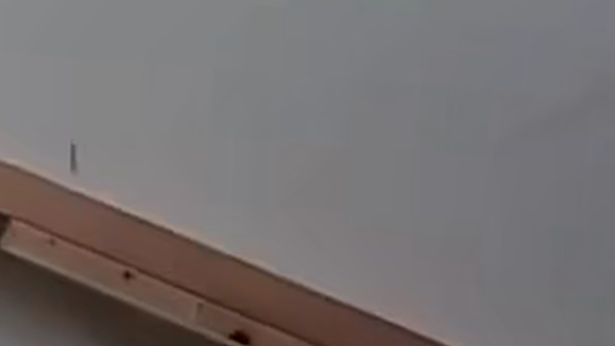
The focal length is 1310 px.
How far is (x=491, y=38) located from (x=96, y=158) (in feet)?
1.027

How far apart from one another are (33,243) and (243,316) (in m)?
0.127

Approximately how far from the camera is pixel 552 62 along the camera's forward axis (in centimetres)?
86.5

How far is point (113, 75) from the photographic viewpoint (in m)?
0.973

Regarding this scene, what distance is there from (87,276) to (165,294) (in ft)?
0.151

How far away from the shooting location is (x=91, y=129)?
3.245ft

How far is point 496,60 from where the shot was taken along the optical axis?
2.907 ft

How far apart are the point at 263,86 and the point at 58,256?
0.267m

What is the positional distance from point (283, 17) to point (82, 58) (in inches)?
6.05

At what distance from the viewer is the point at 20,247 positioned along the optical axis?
0.742 meters

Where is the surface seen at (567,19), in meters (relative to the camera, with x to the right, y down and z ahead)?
(0.168, -0.099, 0.851)

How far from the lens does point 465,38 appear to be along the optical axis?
89.2cm

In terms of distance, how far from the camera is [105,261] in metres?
0.740

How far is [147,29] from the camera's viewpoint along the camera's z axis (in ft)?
3.150

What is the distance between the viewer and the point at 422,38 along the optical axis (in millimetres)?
905

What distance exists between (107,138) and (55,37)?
8.4 cm

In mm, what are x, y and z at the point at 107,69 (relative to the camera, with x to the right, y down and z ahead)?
(-147, -76, 972)

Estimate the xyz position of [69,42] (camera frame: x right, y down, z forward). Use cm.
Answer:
(-17.4, -9.5, 96.7)
